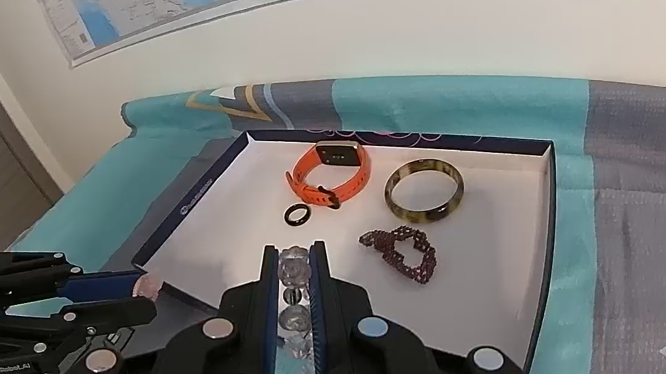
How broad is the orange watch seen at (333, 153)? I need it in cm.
~6.9cm
